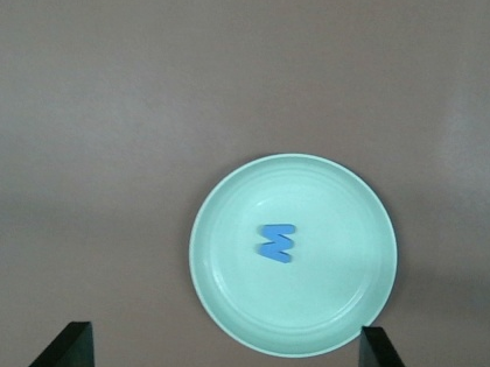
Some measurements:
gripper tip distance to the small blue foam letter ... 0.292 m.
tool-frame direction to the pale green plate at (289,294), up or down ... Down.
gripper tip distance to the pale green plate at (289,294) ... 0.303 m.
